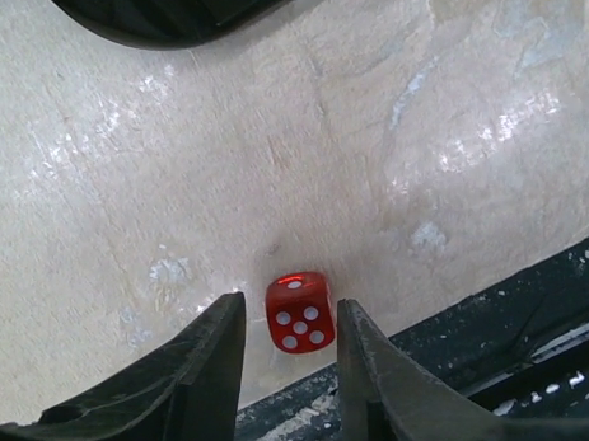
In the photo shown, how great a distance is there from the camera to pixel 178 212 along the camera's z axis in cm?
15.8

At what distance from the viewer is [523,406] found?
0.173 metres

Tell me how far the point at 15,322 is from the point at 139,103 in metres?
0.081

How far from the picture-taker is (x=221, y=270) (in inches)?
6.46

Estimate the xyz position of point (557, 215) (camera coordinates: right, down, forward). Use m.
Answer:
(0.075, -0.001, 0.153)

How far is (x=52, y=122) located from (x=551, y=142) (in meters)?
0.136

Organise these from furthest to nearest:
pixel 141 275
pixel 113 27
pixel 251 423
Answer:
pixel 251 423
pixel 141 275
pixel 113 27

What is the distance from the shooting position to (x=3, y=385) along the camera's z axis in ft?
0.598

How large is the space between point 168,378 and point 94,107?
88 mm

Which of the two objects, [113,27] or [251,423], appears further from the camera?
[251,423]

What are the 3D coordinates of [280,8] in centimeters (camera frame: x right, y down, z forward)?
(-0.3, -5.3, 13.7)

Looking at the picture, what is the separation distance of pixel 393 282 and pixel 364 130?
47mm

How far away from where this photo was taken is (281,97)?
0.145m

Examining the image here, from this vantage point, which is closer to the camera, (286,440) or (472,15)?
(472,15)

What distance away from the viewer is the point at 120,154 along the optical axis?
153 millimetres

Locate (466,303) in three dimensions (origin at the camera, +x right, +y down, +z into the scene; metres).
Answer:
(0.056, 0.027, 0.177)

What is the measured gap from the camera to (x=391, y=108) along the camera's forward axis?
0.476 feet

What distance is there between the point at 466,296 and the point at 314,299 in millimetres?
49

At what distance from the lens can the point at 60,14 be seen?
0.141 metres

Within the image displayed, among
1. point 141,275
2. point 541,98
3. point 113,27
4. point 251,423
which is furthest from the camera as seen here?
point 251,423

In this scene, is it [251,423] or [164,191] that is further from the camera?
[251,423]

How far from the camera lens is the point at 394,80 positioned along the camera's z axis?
0.467 feet
